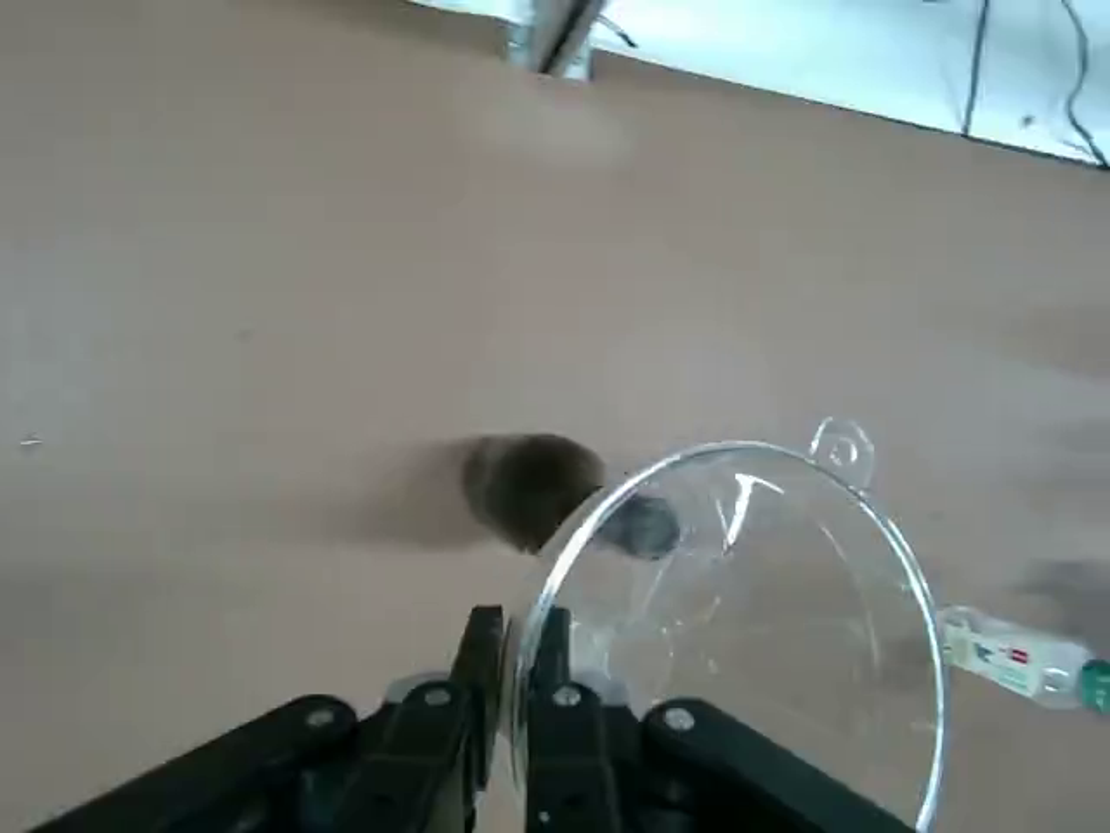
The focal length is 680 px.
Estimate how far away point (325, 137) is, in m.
0.545
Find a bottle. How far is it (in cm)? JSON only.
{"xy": [1050, 669], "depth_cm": 57.9}
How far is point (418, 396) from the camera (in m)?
0.562
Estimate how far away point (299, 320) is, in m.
0.537
